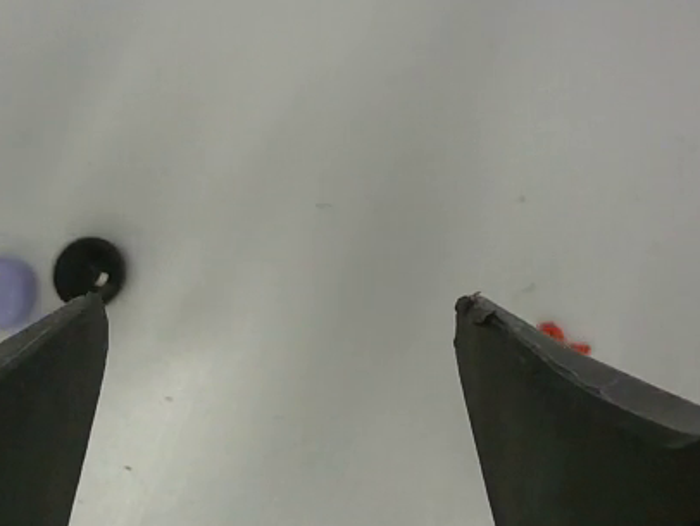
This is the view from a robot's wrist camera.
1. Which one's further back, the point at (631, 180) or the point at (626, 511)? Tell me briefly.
That's the point at (631, 180).
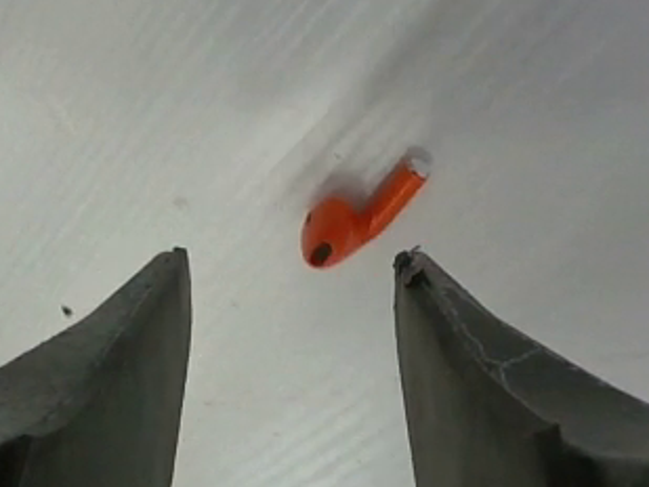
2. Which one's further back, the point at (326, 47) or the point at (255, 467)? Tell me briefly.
That's the point at (255, 467).
